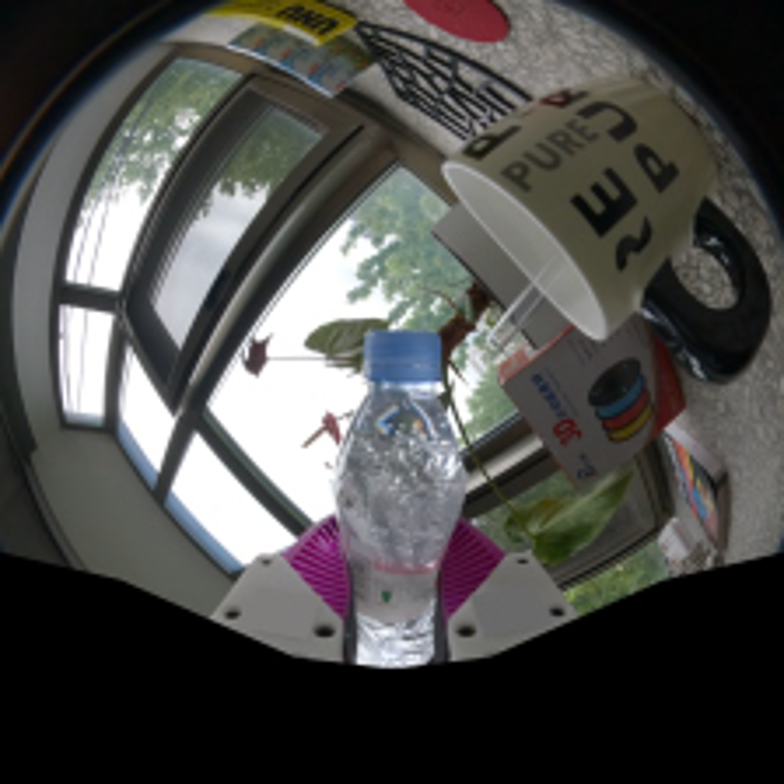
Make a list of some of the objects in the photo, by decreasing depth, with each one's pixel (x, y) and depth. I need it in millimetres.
- green leafy plant: [554, 530], 357 mm
- 3D pen box: [593, 404], 303 mm

